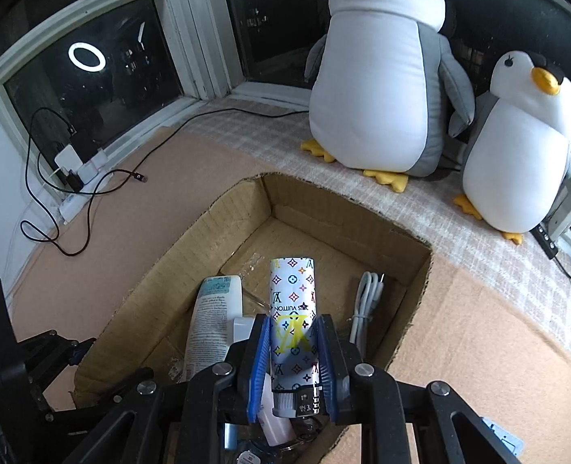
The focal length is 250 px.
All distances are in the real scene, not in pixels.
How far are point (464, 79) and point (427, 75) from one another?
0.144 ft

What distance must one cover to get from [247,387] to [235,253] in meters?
0.179

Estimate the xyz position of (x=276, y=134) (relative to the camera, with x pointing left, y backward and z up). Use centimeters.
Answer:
(1.5, -38.0, 15.6)

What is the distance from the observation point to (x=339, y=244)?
22.2cm

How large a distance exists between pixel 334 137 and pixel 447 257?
0.595ft

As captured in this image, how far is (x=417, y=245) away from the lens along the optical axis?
156mm

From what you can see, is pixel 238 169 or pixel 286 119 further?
pixel 286 119

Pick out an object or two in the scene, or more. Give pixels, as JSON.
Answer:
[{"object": "open cardboard box", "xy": [409, 300]}]

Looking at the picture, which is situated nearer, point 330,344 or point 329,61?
point 330,344

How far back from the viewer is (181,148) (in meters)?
0.402

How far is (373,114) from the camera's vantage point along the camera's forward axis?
22.5 cm

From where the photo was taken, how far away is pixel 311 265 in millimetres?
126

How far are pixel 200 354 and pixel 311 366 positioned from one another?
0.096m

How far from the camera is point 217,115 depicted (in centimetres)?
46.9

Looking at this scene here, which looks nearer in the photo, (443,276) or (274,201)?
(443,276)

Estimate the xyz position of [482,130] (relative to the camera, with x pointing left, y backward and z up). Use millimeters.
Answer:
(-198, -182, 111)

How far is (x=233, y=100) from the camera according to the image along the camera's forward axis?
1.651ft

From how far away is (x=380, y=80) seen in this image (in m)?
0.200
